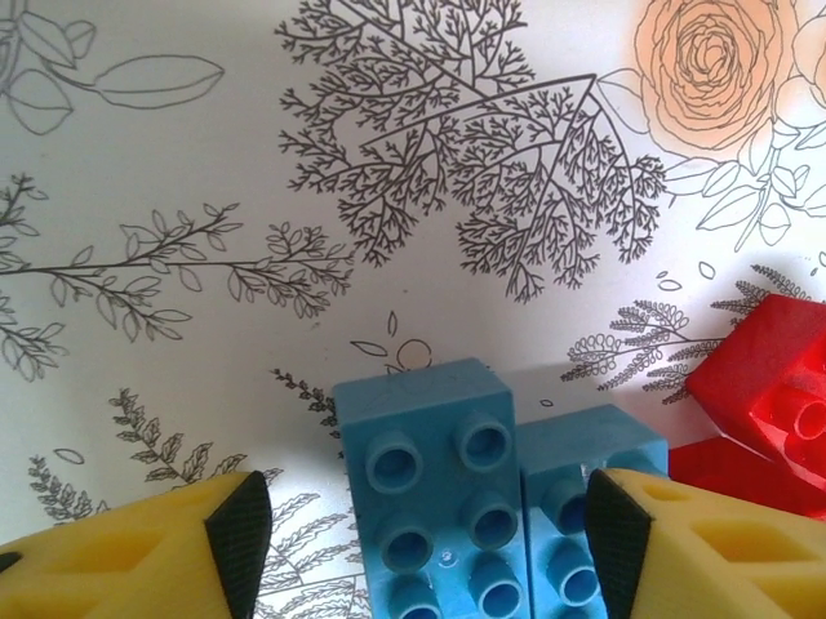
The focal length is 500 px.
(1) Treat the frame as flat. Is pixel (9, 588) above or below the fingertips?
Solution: below
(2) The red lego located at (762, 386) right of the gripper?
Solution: yes
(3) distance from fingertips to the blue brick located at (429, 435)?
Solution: 1.4 cm
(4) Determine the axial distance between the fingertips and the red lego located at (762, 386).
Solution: 2.2 cm
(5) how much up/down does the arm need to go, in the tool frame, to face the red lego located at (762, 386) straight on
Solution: up: 0.9 cm
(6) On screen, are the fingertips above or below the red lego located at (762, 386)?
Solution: below
